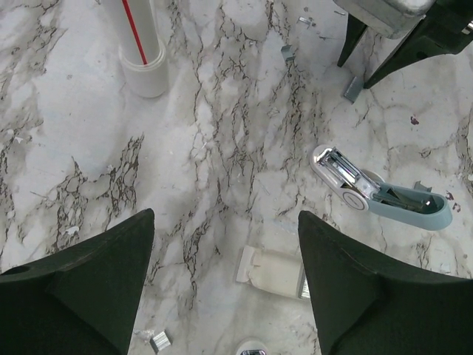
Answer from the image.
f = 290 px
Q: Test item: indicate whether the marble is located left or right of the gripper.
A: left
Q: How far ahead of your fingertips is the marble, counting only the way the gripper faces? Use mm.
A: 96
